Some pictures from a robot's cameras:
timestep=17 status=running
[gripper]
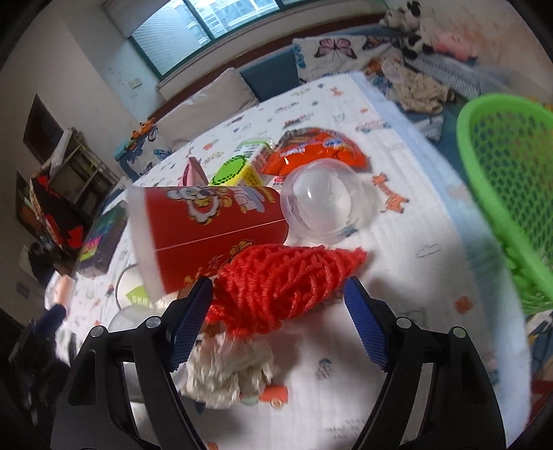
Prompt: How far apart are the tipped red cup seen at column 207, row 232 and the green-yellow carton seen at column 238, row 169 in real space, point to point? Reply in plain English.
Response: Straight-line distance, the tipped red cup seen at column 207, row 232 to the green-yellow carton seen at column 238, row 169: 11.8 centimeters.

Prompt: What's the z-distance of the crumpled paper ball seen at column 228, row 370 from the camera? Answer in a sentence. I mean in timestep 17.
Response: The camera sees the crumpled paper ball seen at column 228, row 370 at a depth of 9.5 centimeters.

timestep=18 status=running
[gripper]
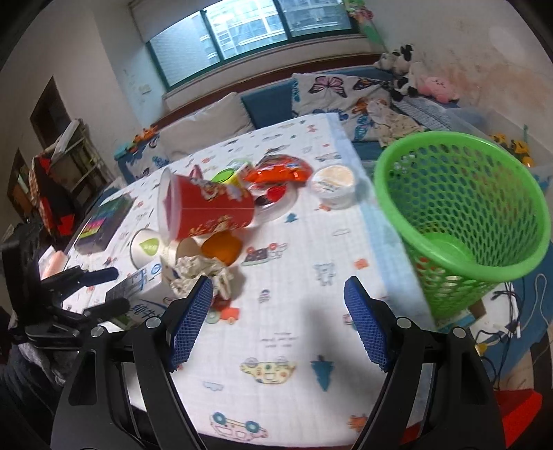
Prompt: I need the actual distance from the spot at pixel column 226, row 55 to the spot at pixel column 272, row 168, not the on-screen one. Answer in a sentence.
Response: In the real scene, the spot at pixel column 226, row 55 and the spot at pixel column 272, row 168 are separated by 204.2 centimeters, point to point.

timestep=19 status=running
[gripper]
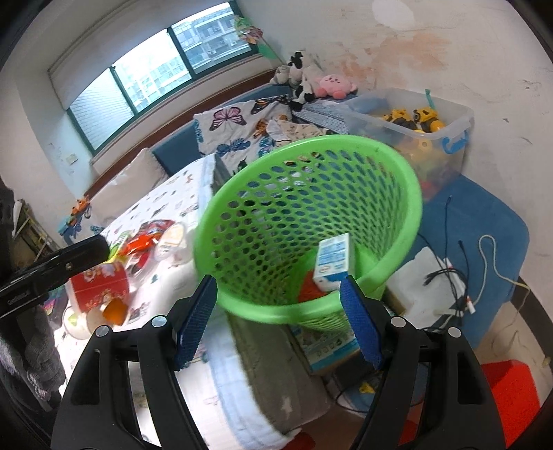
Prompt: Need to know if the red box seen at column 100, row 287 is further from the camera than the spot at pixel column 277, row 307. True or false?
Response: true

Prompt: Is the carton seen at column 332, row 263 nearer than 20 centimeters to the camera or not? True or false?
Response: false

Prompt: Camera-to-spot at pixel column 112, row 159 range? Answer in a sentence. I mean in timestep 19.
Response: The picture puts the spot at pixel column 112, row 159 at a depth of 157.1 centimeters.

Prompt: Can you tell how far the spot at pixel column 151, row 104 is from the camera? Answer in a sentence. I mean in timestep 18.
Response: Looking through the camera, the spot at pixel column 151, row 104 is about 148.9 centimeters away.

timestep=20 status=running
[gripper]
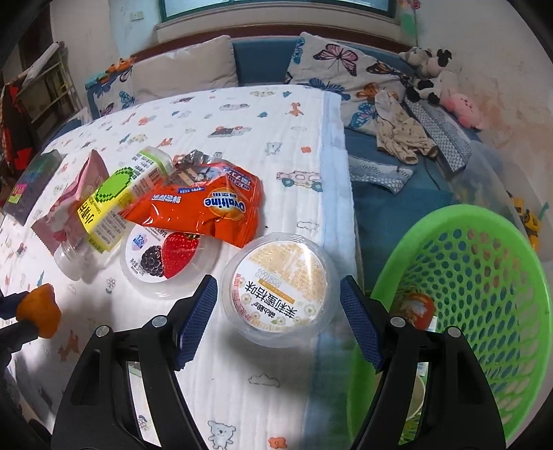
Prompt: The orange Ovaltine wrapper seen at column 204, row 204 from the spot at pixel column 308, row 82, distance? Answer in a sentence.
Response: A string stretched from the orange Ovaltine wrapper seen at column 204, row 204 to the spot at pixel column 308, row 82 would measure 93.8 centimeters.

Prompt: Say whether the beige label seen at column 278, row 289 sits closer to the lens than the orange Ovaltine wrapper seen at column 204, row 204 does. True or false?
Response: true

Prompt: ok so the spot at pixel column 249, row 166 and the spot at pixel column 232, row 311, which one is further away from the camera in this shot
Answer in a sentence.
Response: Of the spot at pixel column 249, row 166 and the spot at pixel column 232, row 311, the one sitting further away is the spot at pixel column 249, row 166.

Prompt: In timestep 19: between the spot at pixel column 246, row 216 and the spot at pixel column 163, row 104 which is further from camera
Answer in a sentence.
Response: Ranking the spot at pixel column 246, row 216 and the spot at pixel column 163, row 104 by depth, the farther comes out as the spot at pixel column 163, row 104.

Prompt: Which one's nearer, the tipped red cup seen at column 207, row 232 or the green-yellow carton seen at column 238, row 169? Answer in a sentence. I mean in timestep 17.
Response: Comparing the tipped red cup seen at column 207, row 232 and the green-yellow carton seen at column 238, row 169, the smaller distance from the camera belongs to the tipped red cup.

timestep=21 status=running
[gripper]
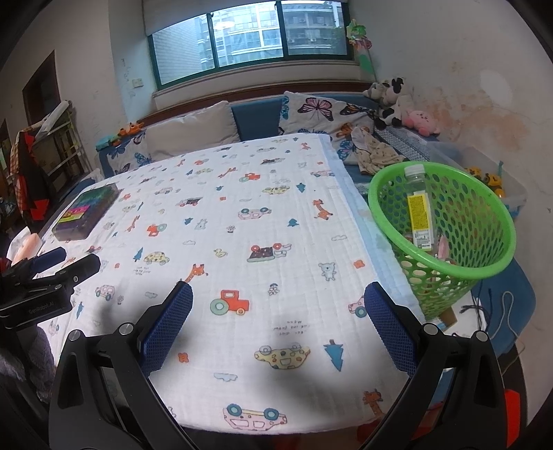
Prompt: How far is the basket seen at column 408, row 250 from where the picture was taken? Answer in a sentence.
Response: The distance from the camera to the basket seen at column 408, row 250 comes out to 20.5 centimeters.

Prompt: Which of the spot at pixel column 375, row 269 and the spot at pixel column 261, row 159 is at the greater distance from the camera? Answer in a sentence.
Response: Between the spot at pixel column 375, row 269 and the spot at pixel column 261, row 159, the greater distance from the camera belongs to the spot at pixel column 261, row 159.

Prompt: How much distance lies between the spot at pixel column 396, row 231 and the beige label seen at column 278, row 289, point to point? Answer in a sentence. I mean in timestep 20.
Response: Measured point to point, the spot at pixel column 396, row 231 and the beige label seen at column 278, row 289 are 50.7 centimeters apart.

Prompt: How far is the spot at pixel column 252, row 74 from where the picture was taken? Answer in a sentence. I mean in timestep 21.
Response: Measured from the camera, the spot at pixel column 252, row 74 is 159.7 centimeters away.

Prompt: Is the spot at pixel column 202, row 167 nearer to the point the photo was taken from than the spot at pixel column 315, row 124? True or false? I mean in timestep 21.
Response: true

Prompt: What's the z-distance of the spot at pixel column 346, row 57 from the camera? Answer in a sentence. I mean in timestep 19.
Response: Judging by eye, the spot at pixel column 346, row 57 is 77.9 centimeters from the camera.

